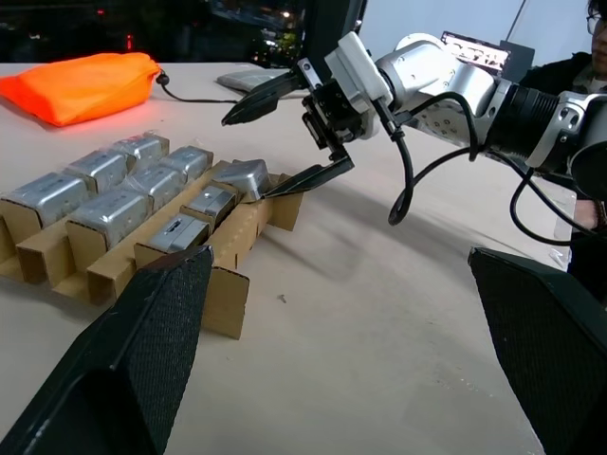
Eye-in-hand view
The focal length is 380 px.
Q: Which object has the greater depth, the surface at (160, 120) or the surface at (54, 301)?
A: surface at (160, 120)
Q: Range to the surface at (414, 238), in inches? A rough figure will do. Leave out the unit.
A: 15
Q: Tell me the distance from the camera to the surface at (529, 265). Report lengths in inches. A rough figure will do. Leave out the unit.
A: 3
Q: Can you estimate how far the surface at (341, 248) is from the surface at (252, 416), in inches? A rough figure will do. Leave out the unit.
A: 7
Q: how far is the surface at (283, 409) from the surface at (529, 265) in real life
Report lengths in inches. A rough figure will do. Leave out the unit.
A: 6
Q: How far off is the surface at (160, 120) from the surface at (414, 238), in inches? A rough figure will do. Leave out the unit.
A: 14
Q: does the surface at (341, 248) exceed 30 inches in distance from the camera
Yes or no?
A: No
Q: How far does the camera sit from the surface at (283, 409), in inches? A rough figure will do. Leave out the unit.
A: 8
